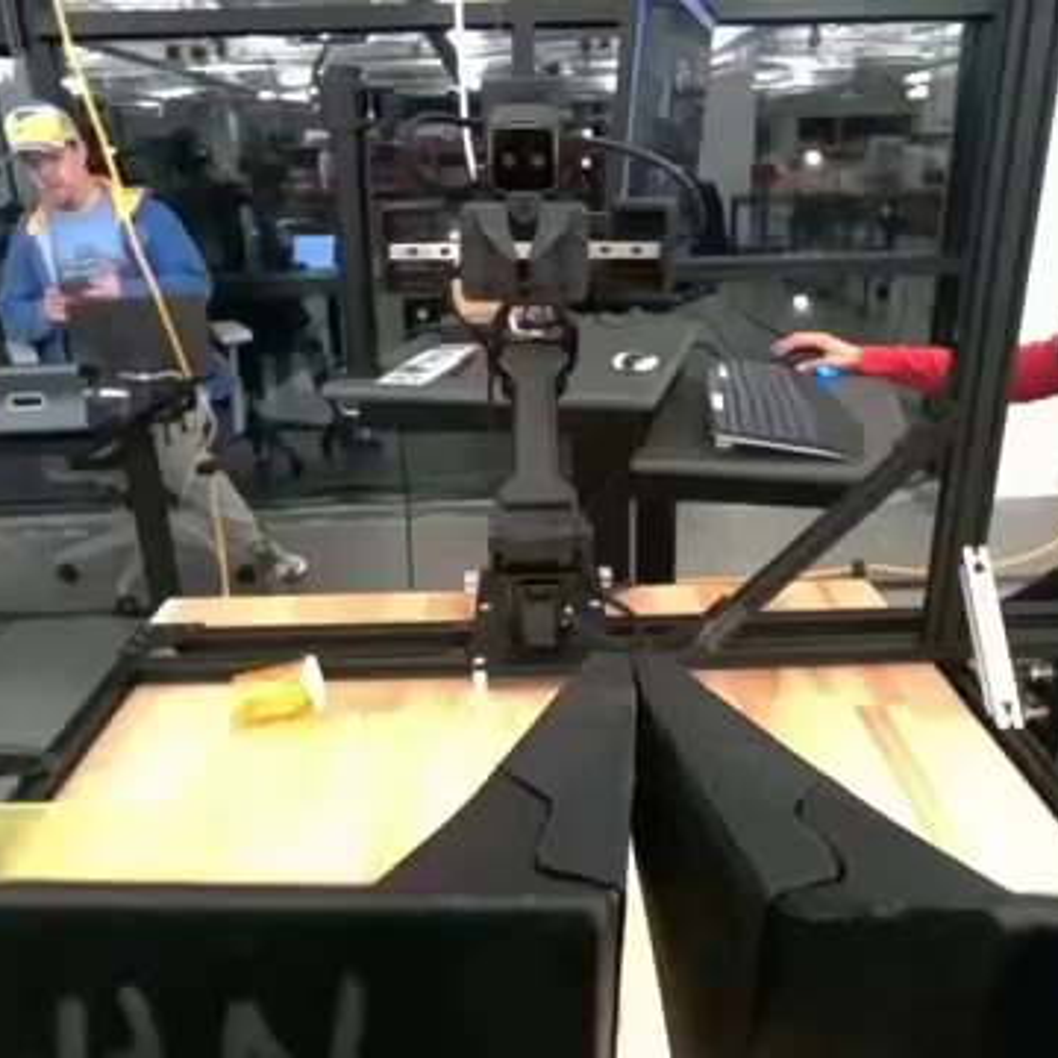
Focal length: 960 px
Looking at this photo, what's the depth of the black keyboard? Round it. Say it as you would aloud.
one hundred thirty-seven centimetres
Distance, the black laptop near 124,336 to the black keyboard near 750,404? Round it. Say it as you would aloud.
one hundred seventy-eight centimetres
